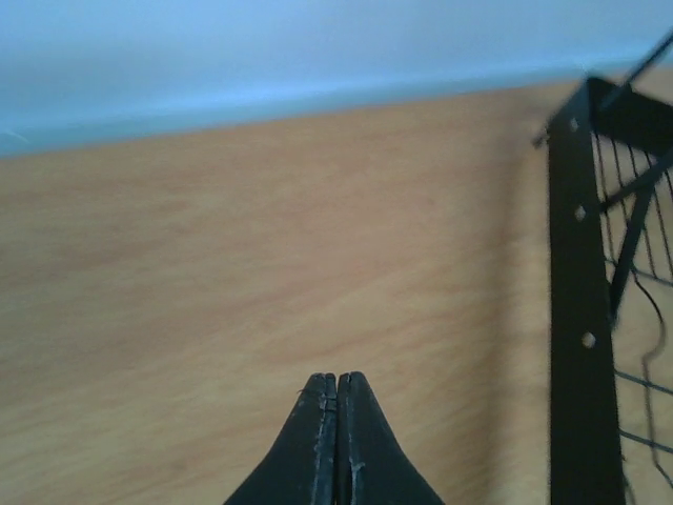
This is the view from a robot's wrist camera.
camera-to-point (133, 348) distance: 23 centimetres
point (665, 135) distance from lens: 38 centimetres
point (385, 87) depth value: 40 centimetres
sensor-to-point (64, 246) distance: 25 centimetres
